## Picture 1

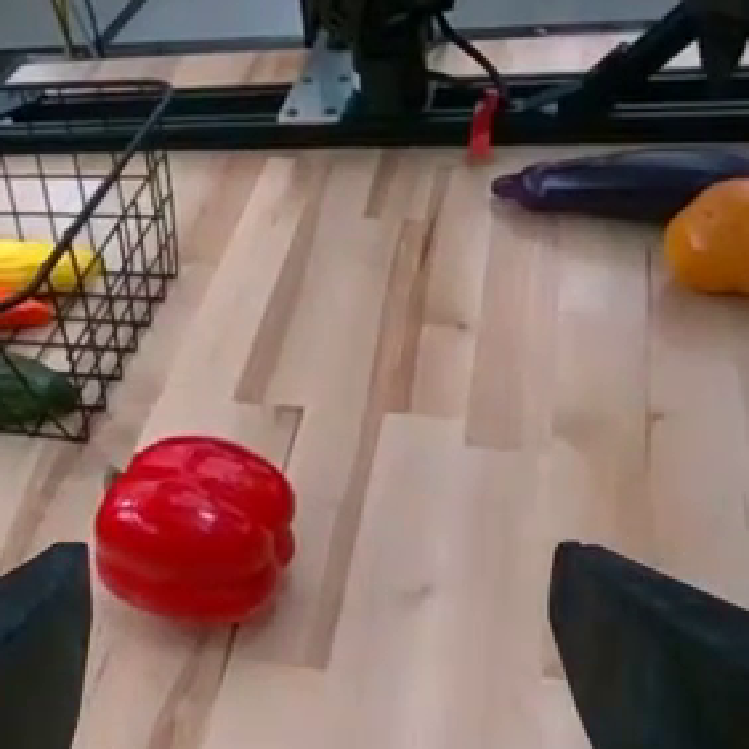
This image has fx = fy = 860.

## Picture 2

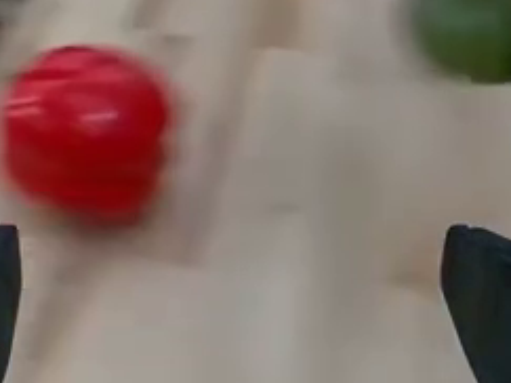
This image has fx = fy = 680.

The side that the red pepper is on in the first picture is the left.
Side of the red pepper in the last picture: left.
